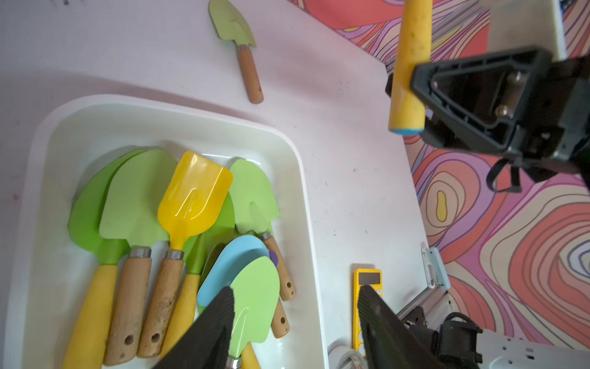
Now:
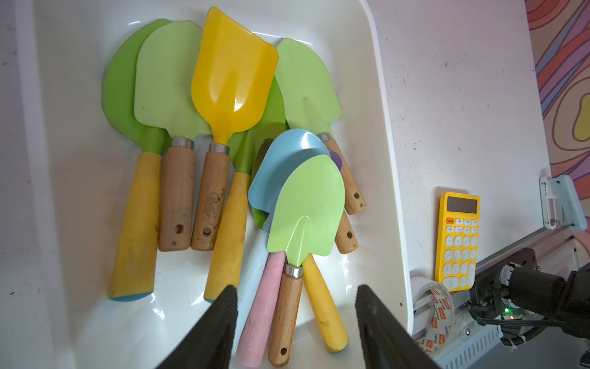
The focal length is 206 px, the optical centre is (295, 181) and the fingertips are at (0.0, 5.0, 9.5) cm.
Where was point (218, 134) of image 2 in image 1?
[176, 241]
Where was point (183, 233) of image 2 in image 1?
[133, 343]
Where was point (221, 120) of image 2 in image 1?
[179, 228]
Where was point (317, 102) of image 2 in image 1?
[261, 205]
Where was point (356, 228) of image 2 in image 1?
[288, 311]
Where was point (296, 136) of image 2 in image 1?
[244, 240]
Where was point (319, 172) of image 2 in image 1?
[260, 271]
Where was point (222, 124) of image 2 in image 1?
[180, 231]
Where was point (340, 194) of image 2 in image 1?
[276, 287]
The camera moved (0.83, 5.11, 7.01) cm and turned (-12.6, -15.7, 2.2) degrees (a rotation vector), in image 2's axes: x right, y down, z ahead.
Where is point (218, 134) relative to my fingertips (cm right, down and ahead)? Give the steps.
Match in image 1: (176, 241)
Lens distortion: small, but non-square pixels can throw off triangulation
Depth ≈ 19.0 cm
Right of the camera ≈ -7.1 cm
Down from the camera ≈ -4.1 cm
Offset = (right, down, depth) - fingertips = (-7.1, -4.1, 19.0) - (0.0, 5.0, 9.5) = (-7.1, -9.1, 9.5) cm
Would the fingertips close on that exact spot? no
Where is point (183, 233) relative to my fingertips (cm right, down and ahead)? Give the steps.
Match in image 1: (133, 343)
Lens distortion: small
Without the rotation = (133, 343) rotated by (12.6, 15.7, -2.2) degrees = (226, 267)
Shift in x = 226 - 183 = 43 px
Pixels from centre = 226 - 295 = -69 px
Depth = (focal length · move right - pixels from centre · move ahead) / shift = (206 · 0.83 - (-69) · 7.01) / 43 = (170.98 - (-483.69)) / 43 = 654.67 / 43 = 15.2 cm
Right of the camera ≈ -8.3 cm
Down from the camera ≈ 3.6 cm
Offset = (right, down, depth) - fingertips = (-8.3, 3.6, 15.2) - (0.0, 5.0, 9.5) = (-8.3, -1.4, 5.7) cm
Would the fingertips close on that exact spot? no
